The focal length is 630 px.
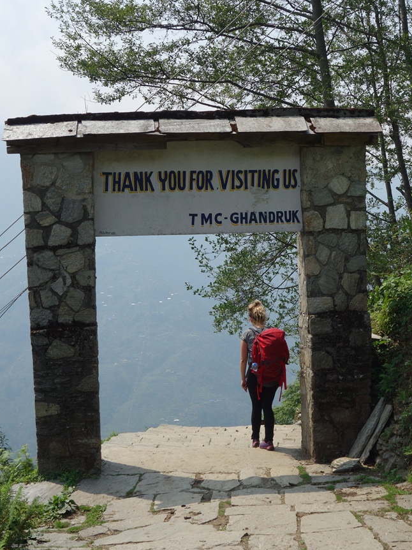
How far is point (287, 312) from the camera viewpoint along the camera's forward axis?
14.6 m

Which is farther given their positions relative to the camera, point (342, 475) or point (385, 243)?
point (385, 243)

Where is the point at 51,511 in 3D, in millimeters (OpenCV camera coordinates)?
(-1372, 2097, 5553)

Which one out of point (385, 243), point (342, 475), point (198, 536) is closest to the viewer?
point (198, 536)

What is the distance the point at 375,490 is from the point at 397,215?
40.1 ft

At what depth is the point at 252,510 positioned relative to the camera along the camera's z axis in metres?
5.21

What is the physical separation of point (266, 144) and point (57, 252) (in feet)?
8.19

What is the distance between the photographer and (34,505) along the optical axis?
5.14 metres

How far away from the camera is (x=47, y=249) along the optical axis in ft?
21.5

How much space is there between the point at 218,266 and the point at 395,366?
7923 millimetres

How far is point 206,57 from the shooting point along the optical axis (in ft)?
47.2

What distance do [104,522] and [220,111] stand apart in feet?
13.9

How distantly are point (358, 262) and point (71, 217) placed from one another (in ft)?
10.3

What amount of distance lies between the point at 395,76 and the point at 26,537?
12234 millimetres

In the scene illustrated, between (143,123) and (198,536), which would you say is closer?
(198,536)

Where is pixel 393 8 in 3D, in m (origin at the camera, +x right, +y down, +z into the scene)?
(4.60, -6.53, 15.32)

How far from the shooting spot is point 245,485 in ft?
19.7

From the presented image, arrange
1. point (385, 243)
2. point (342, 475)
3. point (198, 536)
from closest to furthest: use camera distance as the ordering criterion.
1. point (198, 536)
2. point (342, 475)
3. point (385, 243)

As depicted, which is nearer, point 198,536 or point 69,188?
point 198,536

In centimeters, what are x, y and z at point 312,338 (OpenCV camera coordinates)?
(114, 68, 669)

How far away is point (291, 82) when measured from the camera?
14.3 meters

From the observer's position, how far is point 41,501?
5.81 metres

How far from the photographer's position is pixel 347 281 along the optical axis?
6827 mm
